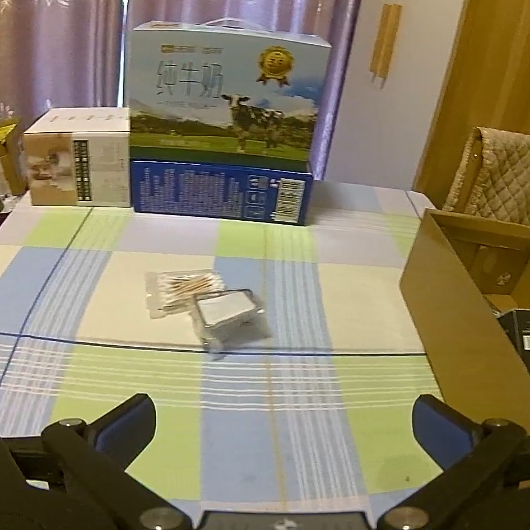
Query: Depth to the brown box at <465, 368>, please. Tell me briefly.
Result: Looks like 39.5cm.
Query: Along its longest axis, how long is the blue box at <176, 189>? Tell me briefly.
Result: It's 27.9cm long.
